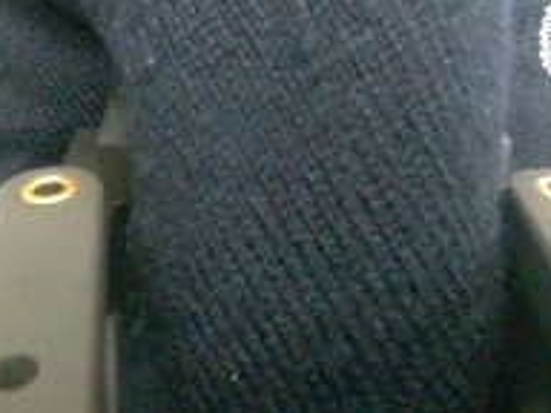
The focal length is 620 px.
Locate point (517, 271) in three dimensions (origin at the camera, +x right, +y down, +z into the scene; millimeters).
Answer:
(29, 8, 78)

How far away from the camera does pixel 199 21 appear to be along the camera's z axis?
7.4 centimetres

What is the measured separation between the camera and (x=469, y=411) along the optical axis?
0.076 meters

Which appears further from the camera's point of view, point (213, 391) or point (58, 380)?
point (213, 391)

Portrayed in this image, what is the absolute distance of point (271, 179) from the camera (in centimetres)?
7.3

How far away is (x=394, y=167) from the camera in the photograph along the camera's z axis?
0.238 ft

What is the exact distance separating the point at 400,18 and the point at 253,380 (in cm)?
4.5

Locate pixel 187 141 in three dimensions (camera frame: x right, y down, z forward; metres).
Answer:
(-0.011, -0.008, 0.076)

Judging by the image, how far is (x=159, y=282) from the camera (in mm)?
77

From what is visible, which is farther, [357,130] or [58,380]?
[357,130]

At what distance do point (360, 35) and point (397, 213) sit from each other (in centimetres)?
2.1

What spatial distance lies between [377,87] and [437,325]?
0.092 feet

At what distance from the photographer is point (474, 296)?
0.075 m

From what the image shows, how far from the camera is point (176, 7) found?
0.075 m

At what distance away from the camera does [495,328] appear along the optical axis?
3.04 inches

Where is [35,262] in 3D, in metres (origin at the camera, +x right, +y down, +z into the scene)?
(-0.026, 0.006, 0.065)

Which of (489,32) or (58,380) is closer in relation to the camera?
(58,380)

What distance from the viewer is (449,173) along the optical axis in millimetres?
74

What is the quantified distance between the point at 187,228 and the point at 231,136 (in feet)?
0.041
